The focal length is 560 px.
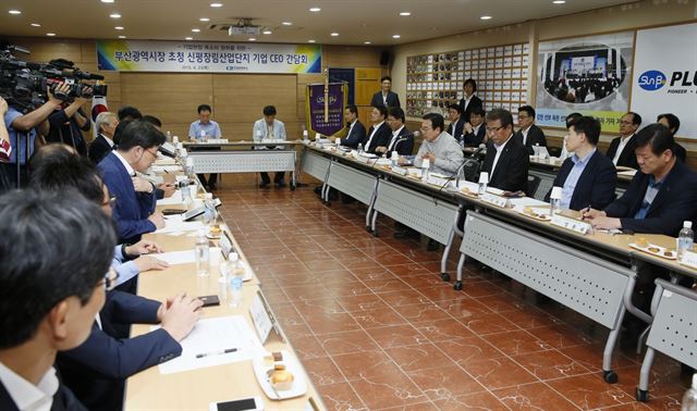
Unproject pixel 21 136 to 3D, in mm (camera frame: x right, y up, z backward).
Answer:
(-2220, 469, -3799)

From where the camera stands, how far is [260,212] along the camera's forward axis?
728 centimetres

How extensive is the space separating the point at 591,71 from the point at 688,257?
5394mm

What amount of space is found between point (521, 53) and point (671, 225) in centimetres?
599

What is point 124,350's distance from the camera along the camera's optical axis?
161cm

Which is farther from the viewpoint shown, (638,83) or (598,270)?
(638,83)

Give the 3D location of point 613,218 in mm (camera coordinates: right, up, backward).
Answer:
(1728, -82, -3648)

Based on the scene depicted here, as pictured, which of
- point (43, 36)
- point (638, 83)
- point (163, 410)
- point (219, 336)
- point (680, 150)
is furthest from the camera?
point (43, 36)

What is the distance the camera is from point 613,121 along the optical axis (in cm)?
718

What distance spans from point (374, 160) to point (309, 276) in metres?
2.26

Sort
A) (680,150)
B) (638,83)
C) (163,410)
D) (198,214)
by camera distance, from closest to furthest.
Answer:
(163,410)
(198,214)
(680,150)
(638,83)

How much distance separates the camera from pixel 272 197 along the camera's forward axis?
27.6 ft

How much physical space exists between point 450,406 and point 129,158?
2204 mm

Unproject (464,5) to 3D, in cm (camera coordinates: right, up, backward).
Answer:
(145, 250, -700)

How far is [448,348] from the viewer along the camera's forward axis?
11.1 feet

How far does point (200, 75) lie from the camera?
12.0m

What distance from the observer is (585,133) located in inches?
157

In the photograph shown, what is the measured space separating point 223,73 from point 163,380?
37.0 feet

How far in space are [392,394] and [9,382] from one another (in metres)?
2.15

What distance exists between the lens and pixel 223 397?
1503 millimetres

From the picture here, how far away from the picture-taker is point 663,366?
3182mm

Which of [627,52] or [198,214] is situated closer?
[198,214]

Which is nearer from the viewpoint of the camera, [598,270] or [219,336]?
[219,336]
